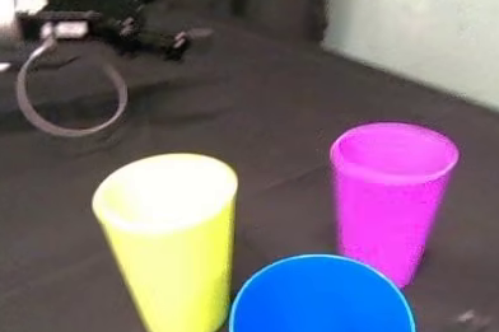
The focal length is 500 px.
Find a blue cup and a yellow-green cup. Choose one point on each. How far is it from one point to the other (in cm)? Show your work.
Blue cup: at (321, 326), depth ≈ 19.0 cm
Yellow-green cup: at (169, 244), depth ≈ 21.0 cm
Difference across the image ≈ 6.9 cm
Depth difference = 21.0 − 19.0 = 2.0 cm
Total distance = √(difference across the image² + depth difference²) = √(6.9² + 2.0²) = 7.2 cm
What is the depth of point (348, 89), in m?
0.562
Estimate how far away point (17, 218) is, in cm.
35.6
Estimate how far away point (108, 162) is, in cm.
42.4
